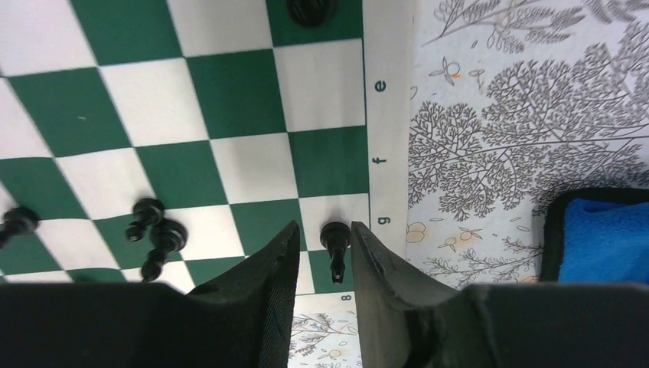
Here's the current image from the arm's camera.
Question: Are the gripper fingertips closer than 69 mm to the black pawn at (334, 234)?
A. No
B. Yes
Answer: B. Yes

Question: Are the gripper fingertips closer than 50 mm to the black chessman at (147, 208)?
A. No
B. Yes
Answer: A. No

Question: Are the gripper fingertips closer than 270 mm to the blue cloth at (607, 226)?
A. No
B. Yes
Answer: B. Yes

